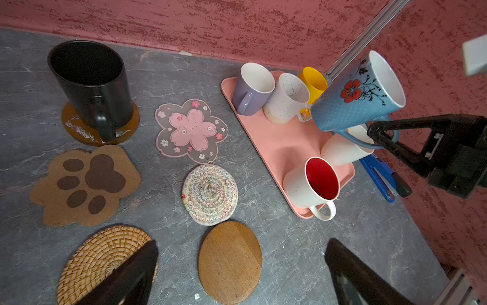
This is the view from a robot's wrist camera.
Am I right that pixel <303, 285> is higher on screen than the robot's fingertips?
No

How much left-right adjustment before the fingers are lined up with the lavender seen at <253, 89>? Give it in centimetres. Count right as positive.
2.8

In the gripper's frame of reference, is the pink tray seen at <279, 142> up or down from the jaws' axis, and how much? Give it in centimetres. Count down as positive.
9.3

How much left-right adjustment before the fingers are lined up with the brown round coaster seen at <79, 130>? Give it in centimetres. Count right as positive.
-26.2

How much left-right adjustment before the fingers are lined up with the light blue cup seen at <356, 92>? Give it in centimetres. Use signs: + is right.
15.2

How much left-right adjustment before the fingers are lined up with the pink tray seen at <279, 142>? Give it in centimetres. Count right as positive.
10.4

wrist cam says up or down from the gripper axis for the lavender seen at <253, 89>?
up

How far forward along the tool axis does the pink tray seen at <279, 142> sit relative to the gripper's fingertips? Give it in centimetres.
34.5

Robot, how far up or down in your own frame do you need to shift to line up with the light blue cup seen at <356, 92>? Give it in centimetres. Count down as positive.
-5.1

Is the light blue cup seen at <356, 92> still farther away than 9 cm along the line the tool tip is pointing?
Yes

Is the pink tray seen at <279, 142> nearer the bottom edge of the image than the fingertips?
No

